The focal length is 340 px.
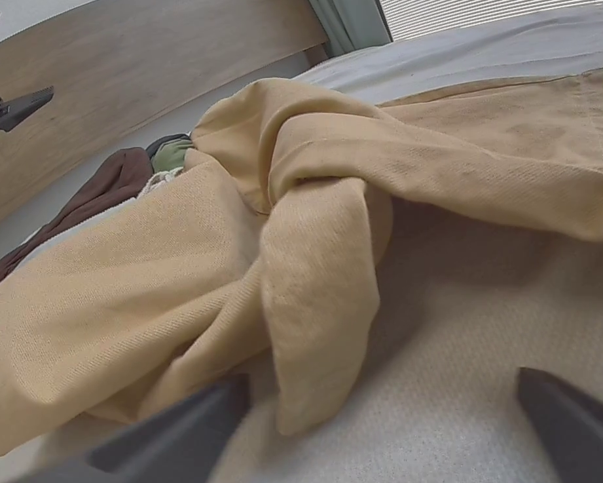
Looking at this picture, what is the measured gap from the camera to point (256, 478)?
82mm

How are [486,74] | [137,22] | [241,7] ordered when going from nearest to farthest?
[486,74] → [137,22] → [241,7]

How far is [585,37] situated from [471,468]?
0.46 meters

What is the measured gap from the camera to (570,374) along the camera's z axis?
0.06 metres

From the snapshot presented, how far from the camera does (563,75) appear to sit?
18.8 centimetres

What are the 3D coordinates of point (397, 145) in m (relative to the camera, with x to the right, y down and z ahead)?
(0.024, -0.024, 0.081)

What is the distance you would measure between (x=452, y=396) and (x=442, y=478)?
0.02m

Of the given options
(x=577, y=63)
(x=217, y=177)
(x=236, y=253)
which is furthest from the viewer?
(x=577, y=63)

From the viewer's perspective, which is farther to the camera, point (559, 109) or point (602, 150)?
point (559, 109)

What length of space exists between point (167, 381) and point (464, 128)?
20.4 cm

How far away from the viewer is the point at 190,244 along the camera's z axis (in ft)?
0.48

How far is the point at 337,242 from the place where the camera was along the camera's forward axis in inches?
2.91

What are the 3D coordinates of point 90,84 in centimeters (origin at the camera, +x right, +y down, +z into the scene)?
(-59.1, -40.0, 81.9)

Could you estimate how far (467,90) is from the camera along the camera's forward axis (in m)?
0.25

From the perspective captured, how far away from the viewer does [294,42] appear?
1.13 metres

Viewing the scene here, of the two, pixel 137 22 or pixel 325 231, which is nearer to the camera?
pixel 325 231

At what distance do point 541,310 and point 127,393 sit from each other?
0.429ft

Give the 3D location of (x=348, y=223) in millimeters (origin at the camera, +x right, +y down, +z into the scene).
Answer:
(10, -4, 75)

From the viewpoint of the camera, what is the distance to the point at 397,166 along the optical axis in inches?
3.01

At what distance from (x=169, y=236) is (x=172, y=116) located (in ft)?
3.08

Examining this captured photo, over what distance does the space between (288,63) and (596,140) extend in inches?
48.05

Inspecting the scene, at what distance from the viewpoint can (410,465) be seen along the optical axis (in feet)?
0.22

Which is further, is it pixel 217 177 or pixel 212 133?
pixel 212 133
